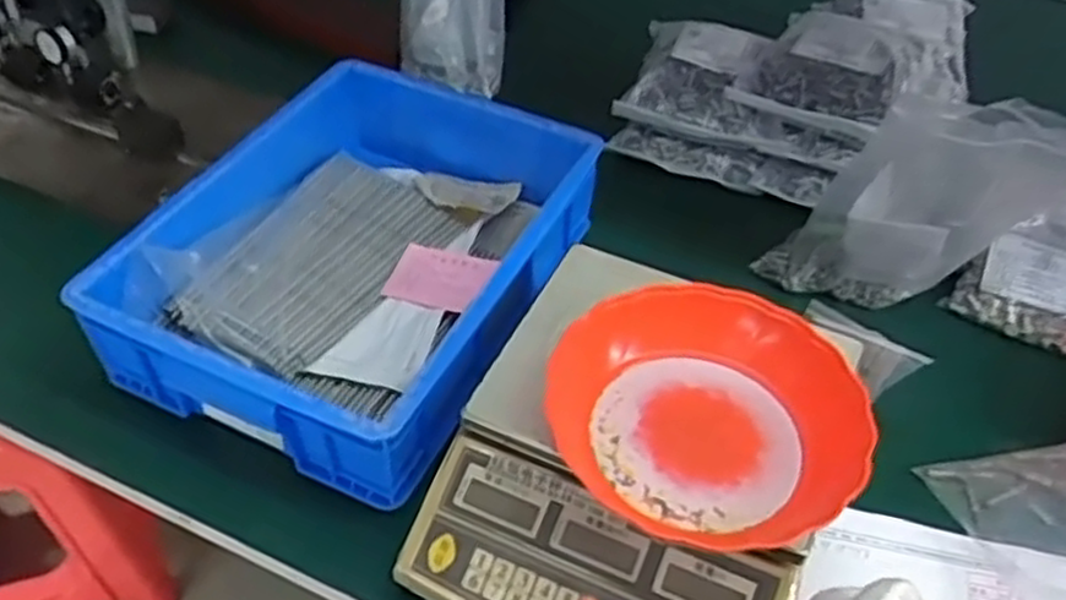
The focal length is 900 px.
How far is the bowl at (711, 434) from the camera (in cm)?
61.7
